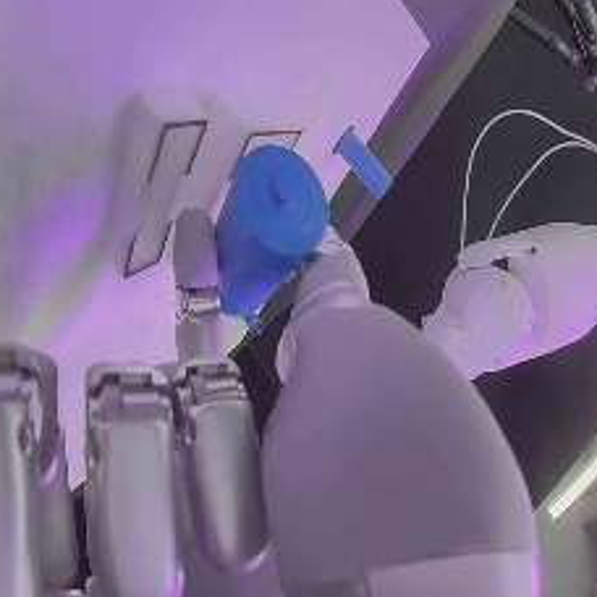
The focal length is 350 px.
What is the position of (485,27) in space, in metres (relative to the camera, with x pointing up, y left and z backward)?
(0.314, -0.274, -0.424)

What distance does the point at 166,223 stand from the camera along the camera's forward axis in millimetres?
126

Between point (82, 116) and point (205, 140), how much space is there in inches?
2.04

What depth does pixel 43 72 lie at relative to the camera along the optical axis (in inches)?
2.35

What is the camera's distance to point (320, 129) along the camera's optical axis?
0.204 m

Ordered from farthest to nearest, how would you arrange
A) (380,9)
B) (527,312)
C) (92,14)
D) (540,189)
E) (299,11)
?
(540,189)
(527,312)
(380,9)
(299,11)
(92,14)

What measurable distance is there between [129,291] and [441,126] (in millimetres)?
660

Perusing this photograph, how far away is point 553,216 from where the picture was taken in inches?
23.38

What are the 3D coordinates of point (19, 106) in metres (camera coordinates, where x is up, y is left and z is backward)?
(0.036, 0.061, -0.059)

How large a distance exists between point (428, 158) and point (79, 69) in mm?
697

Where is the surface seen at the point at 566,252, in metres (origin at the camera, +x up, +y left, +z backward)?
(0.042, -0.288, -0.321)

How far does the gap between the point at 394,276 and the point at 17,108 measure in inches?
29.77

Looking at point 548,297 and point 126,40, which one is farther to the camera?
point 548,297

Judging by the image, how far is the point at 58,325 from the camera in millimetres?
122

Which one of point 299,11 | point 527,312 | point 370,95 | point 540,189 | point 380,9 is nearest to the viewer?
point 299,11

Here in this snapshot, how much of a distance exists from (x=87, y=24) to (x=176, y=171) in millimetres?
51

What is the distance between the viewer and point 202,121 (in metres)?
0.105

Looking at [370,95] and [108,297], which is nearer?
[108,297]

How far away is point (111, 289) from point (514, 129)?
2.332ft

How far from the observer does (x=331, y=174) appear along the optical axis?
0.935 feet

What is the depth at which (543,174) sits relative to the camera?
58.1cm

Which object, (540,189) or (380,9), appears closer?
(380,9)

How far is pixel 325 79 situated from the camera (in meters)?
0.168
